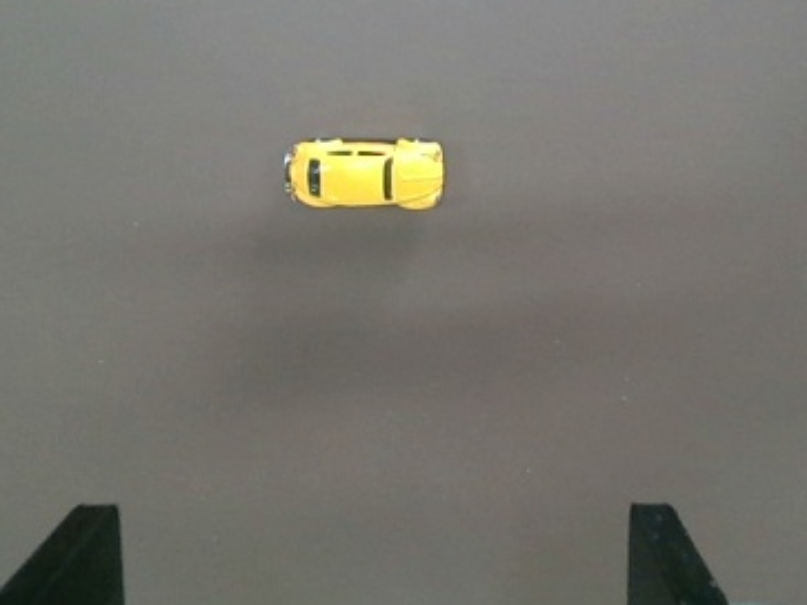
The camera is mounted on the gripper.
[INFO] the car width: 4.6 centimetres.
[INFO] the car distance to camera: 57.9 centimetres.
